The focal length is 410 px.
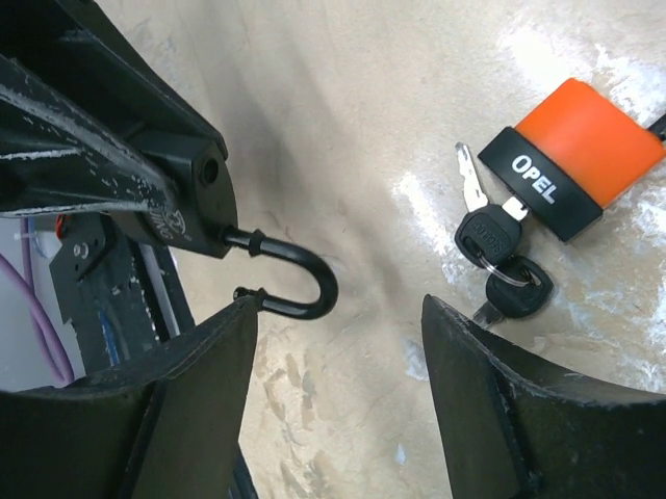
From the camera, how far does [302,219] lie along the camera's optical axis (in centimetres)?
23.0

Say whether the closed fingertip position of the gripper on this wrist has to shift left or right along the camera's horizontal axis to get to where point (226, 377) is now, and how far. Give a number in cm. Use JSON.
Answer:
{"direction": "left", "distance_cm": 2.9}

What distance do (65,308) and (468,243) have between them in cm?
38.0

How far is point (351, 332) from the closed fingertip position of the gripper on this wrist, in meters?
0.065

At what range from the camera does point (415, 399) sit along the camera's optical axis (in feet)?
0.624

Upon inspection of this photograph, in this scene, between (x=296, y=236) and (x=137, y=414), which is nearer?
(x=137, y=414)

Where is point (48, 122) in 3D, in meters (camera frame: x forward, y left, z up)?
(0.133, 0.096, 0.044)

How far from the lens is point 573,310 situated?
154mm

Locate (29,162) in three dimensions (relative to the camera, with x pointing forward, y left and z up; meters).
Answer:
(0.148, 0.114, 0.034)

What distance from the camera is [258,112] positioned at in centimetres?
25.0

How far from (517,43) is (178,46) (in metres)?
0.242

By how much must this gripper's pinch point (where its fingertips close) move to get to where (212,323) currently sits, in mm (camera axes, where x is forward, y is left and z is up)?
(-38, 34, -1)

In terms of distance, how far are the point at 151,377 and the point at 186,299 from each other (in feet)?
0.742

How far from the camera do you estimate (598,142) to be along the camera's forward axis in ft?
0.438

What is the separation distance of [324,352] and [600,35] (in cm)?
18.4

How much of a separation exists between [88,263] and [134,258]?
5.6 cm

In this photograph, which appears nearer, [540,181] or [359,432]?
[540,181]

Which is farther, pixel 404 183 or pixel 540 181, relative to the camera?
pixel 404 183

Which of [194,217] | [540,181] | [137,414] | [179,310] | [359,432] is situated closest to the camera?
[137,414]

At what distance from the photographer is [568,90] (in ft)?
0.461

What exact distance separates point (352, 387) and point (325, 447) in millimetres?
40

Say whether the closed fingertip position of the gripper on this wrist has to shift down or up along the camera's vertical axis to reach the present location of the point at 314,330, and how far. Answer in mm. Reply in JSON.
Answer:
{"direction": "down", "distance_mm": 23}

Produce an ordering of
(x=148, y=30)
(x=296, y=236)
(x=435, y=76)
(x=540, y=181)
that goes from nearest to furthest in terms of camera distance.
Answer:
(x=540, y=181) → (x=435, y=76) → (x=296, y=236) → (x=148, y=30)

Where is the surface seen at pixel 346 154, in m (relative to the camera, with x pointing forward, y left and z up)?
(0.214, -0.002, 0.053)

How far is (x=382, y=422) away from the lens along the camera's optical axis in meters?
0.200

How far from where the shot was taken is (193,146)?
152 millimetres

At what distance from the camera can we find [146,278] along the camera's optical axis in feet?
1.046
